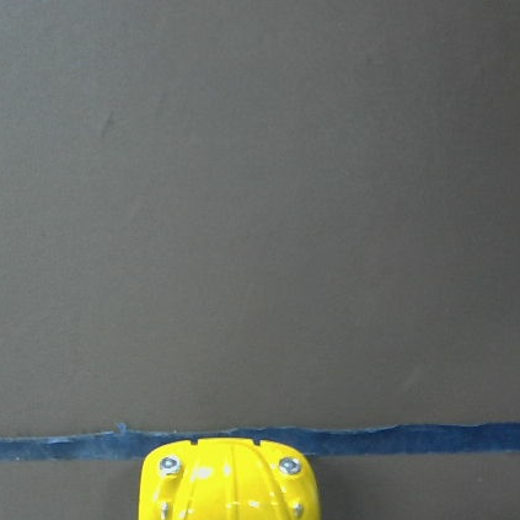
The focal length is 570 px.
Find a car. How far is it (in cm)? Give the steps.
Location: (230, 510)
Edge pixels: (139, 513), (320, 513)
Size in the image = 320 - 139 = 181 px
True size: about 4.7 cm
Depth = focal length * true size / size in the image = 570 * 4.7 / 181 = 14.8 cm
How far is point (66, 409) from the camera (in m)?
0.187
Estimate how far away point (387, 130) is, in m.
0.197
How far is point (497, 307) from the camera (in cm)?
19.4
